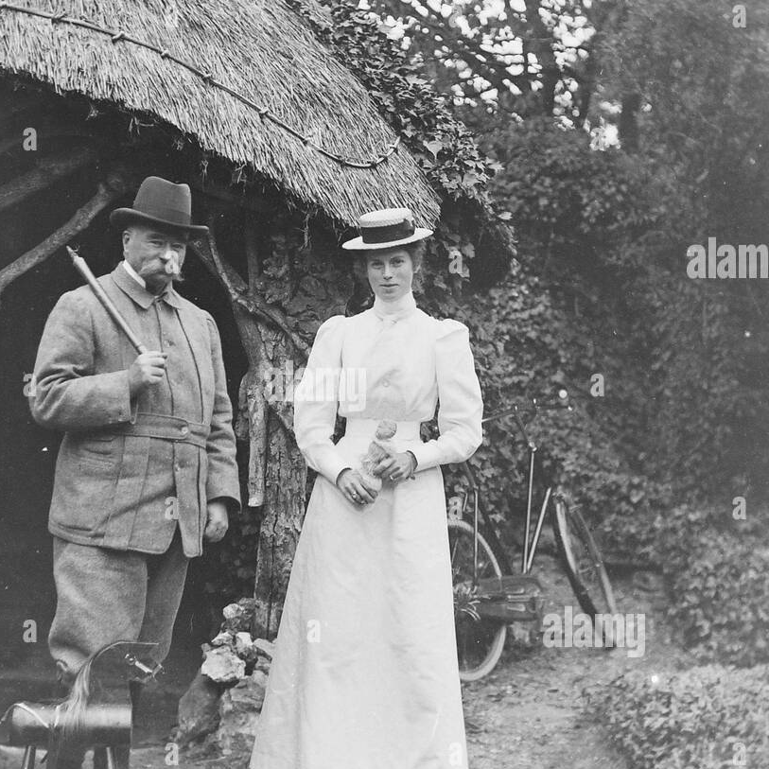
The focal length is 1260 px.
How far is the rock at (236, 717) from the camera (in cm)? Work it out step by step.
Edge pixels: (242, 684), (229, 758)
Real span ≈ 30.9 cm
Span in the image = √((242 − 229)² + (758 − 684)²) = 75 px
Depth = focal length × real span / span in the image = 1260 × 30.9 / 75 = 519.1 cm
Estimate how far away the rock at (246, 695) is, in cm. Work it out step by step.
Edge pixels: (224, 694), (264, 693)
Real span ≈ 16.8 cm
Span in the image = √((264 − 224)² + (694 − 693)²) = 40 px
Depth = focal length × real span / span in the image = 1260 × 16.8 / 40 = 529.2 cm
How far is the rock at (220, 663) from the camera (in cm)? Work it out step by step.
Edge pixels: (201, 665), (245, 665)
Real span ≈ 18.8 cm
Span in the image = 245 − 201 = 44 px
Depth = focal length × real span / span in the image = 1260 × 18.8 / 44 = 538.4 cm
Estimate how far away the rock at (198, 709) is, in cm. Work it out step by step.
Edge pixels: (199, 671), (184, 747)
Real span ≈ 32.8 cm
Span in the image = √((199 − 184)² + (747 − 671)²) = 77 px
Depth = focal length × real span / span in the image = 1260 × 32.8 / 77 = 536.7 cm
